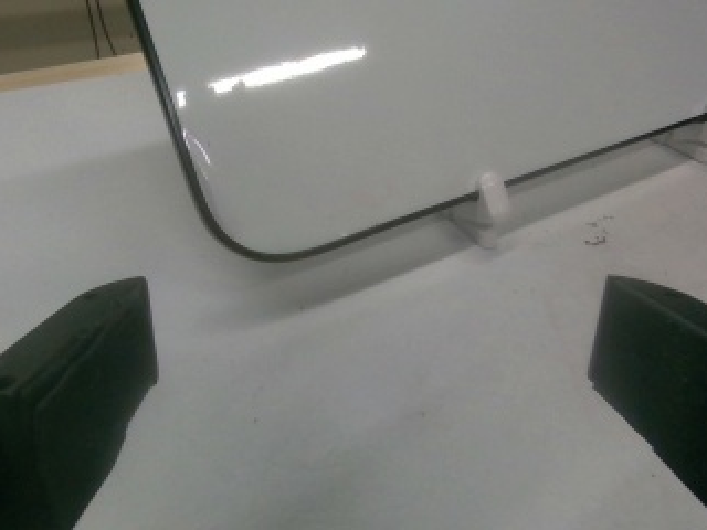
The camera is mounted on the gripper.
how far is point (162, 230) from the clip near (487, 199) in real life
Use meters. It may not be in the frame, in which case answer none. 0.154 meters
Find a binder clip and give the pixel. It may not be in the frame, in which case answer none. none
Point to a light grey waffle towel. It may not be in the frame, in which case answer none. none
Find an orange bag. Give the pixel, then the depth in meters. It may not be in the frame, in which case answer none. none
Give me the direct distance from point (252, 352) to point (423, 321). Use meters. 0.070 meters
